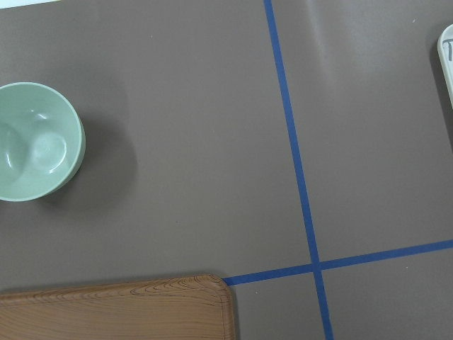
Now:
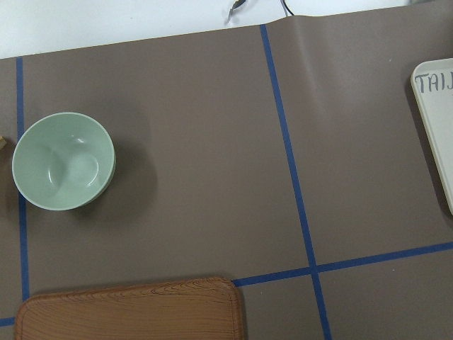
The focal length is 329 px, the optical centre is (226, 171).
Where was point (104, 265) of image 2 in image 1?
[76, 262]
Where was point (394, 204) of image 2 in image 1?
[411, 192]
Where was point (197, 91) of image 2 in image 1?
[184, 56]
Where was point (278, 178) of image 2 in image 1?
[278, 162]
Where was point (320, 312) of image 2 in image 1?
[323, 314]
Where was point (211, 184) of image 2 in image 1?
[199, 168]
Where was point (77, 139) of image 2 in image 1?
[39, 115]
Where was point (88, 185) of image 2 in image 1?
[55, 170]
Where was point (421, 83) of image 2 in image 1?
[449, 50]
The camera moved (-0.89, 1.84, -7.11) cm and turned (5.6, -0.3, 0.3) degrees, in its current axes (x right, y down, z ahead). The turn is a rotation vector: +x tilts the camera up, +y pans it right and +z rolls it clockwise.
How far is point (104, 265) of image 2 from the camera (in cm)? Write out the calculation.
In image 1: (76, 262)
Lens distortion: small
Corrected for the turn = (76, 262) rotated by (-5.6, 0.3, -0.3) degrees = (74, 298)
Shift in y = 298 - 265 = 33 px
Pixels from centre = 298 - 171 = 127 px
Depth = (focal length * move down - pixels from centre * move ahead) / shift = (329 * 1.84 - 127 * (-7.11)) / 33 = (605.36 - (-902.97)) / 33 = 1508.33 / 33 = 45.7 cm
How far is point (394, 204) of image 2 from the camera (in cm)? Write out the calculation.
In image 1: (411, 192)
Lens distortion: small
Corrected for the turn = (411, 192) rotated by (-5.6, 0.3, -0.3) degrees = (416, 224)
Shift in x = 416 - 394 = 22 px
Pixels from centre = 416 - 226 = 190 px
Depth = (focal length * move right - pixels from centre * move ahead) / shift = (329 * (-0.89) - 190 * (-7.11)) / 22 = (-292.81 - (-1350.9)) / 22 = 1058.09 / 22 = 48.1 cm
